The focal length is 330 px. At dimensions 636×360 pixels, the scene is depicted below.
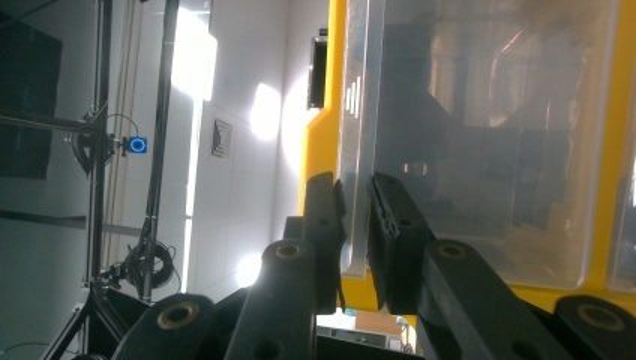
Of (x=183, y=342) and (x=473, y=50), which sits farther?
(x=473, y=50)

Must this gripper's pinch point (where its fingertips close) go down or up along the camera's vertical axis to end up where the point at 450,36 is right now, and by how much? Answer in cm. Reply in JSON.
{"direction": "up", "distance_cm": 6.7}

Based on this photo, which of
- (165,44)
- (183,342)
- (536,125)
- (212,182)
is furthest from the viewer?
(212,182)

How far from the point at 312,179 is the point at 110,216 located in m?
2.162

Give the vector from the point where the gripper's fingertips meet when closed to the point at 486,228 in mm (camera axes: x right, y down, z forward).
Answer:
(63, 13, 26)

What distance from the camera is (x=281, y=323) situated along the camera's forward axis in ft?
0.177

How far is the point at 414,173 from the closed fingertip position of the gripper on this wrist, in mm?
47

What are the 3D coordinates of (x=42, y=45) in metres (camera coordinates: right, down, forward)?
(-1.680, -0.820, 1.970)

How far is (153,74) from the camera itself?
205.2 cm

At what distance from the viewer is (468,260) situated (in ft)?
0.230

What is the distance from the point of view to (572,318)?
0.189 ft

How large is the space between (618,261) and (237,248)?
3.524 metres

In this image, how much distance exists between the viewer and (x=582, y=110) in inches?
4.46

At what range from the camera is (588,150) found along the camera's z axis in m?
0.107

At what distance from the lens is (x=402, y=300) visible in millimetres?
81

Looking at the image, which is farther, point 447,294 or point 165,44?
point 165,44

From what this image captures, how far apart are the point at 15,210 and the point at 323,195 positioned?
2.653 m

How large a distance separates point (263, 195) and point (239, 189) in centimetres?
54.5

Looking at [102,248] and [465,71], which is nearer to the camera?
[465,71]

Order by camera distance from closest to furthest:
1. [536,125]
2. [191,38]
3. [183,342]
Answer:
[183,342] < [536,125] < [191,38]

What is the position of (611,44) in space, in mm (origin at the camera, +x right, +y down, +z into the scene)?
(91, -42, 101)

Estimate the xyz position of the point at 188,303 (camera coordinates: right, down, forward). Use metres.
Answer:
(-0.025, 0.023, 0.061)

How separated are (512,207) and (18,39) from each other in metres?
2.628

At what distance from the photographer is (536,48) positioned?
129mm

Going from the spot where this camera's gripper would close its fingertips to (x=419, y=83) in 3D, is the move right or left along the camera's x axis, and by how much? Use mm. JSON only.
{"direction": "right", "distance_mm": 33}

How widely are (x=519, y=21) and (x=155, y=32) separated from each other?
2.418 meters

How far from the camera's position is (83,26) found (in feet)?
6.757
